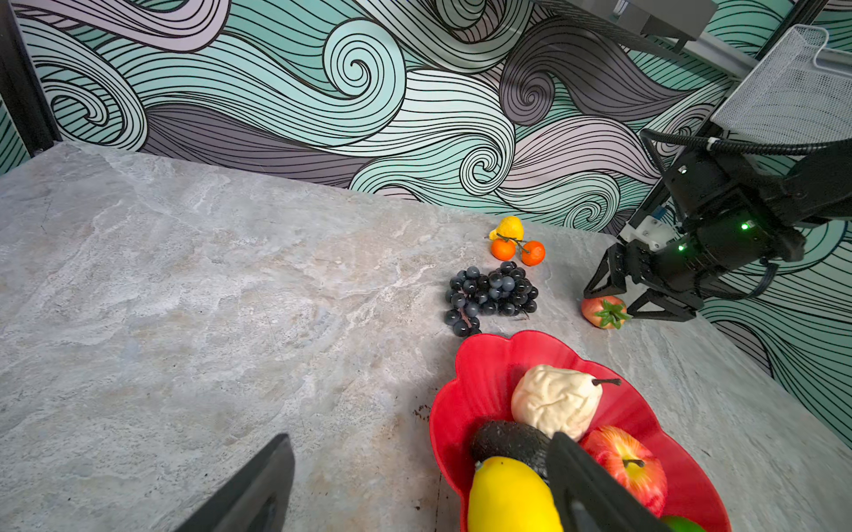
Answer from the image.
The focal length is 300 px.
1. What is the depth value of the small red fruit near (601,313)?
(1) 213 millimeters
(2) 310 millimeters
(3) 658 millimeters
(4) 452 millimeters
4
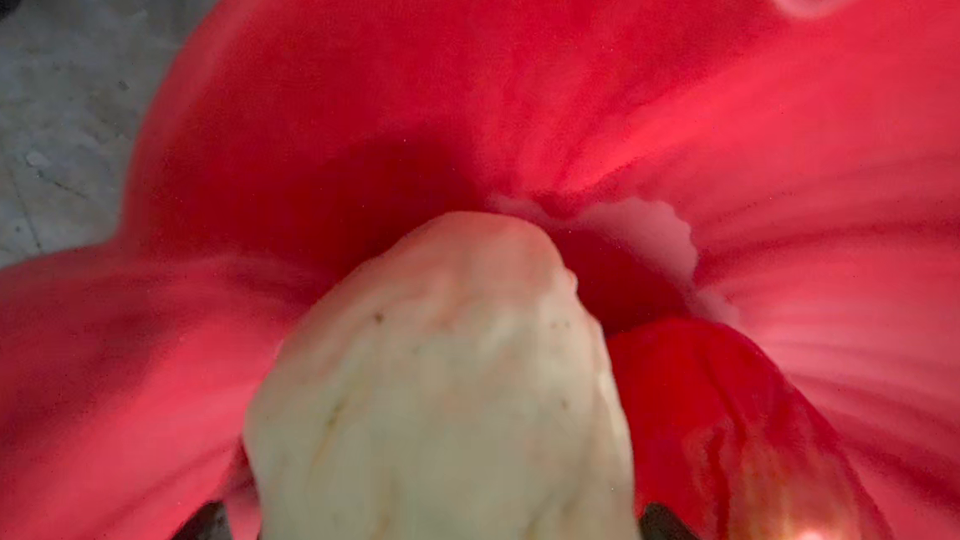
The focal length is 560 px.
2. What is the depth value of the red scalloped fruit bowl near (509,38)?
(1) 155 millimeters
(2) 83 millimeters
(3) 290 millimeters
2
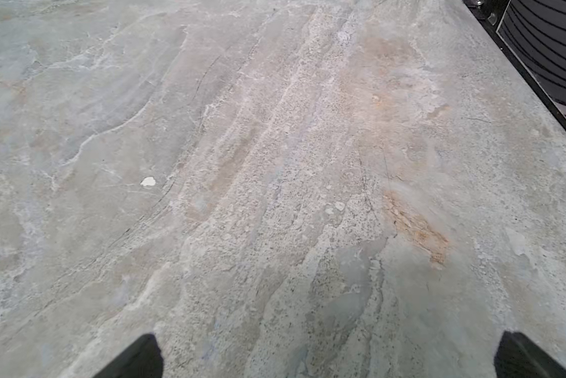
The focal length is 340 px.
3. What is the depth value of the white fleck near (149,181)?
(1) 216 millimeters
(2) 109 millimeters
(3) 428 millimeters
1
